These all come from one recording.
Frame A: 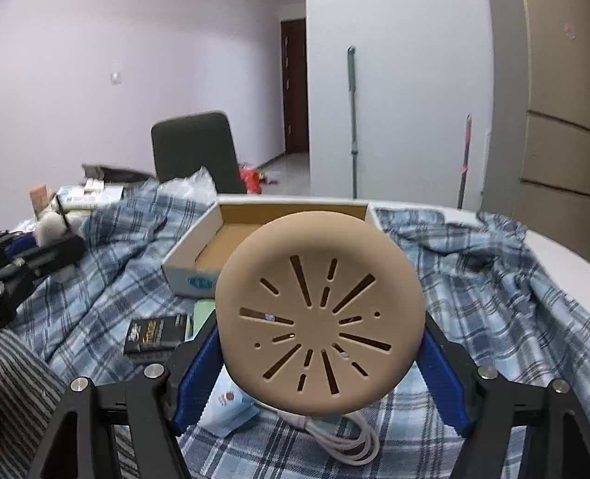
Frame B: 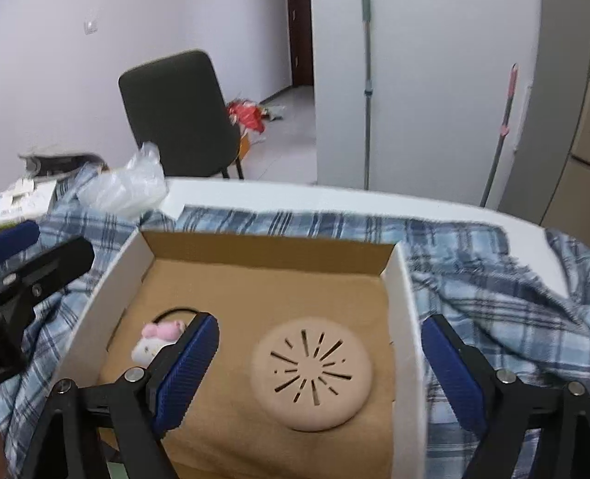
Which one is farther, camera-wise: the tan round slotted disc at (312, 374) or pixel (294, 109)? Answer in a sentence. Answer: Out of the tan round slotted disc at (312, 374) and pixel (294, 109), the one further from the camera is pixel (294, 109).
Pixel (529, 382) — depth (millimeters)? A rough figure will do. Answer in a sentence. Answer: The depth of pixel (529, 382) is 136 millimetres.
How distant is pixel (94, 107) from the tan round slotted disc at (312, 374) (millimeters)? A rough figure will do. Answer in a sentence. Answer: The distance of the tan round slotted disc at (312, 374) from pixel (94, 107) is about 1879 millimetres.
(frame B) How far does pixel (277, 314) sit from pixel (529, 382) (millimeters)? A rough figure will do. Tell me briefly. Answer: Straight-line distance, pixel (529, 382) to pixel (277, 314): 209 millimetres.
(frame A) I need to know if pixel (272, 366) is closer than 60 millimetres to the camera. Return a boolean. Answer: False
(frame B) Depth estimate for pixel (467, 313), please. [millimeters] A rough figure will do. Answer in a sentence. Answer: The estimated depth of pixel (467, 313) from the camera is 194 millimetres.
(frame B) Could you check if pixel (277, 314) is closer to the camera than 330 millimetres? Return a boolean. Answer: True
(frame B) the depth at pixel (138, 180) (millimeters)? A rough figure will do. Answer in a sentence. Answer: Pixel (138, 180) appears at a camera distance of 345 millimetres.
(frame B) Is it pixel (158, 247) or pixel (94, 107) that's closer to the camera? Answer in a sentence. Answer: Between pixel (158, 247) and pixel (94, 107), the one that comes first in depth is pixel (158, 247).
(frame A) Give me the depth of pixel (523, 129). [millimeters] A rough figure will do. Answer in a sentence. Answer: Pixel (523, 129) sits 695 millimetres from the camera.
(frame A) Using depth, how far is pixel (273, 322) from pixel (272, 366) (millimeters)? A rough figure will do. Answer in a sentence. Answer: Measured in 3D, the distance from pixel (273, 322) to pixel (272, 366) is 16 millimetres.
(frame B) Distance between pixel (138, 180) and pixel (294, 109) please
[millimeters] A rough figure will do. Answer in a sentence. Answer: The real-world distance between pixel (138, 180) and pixel (294, 109) is approximately 2965 millimetres.
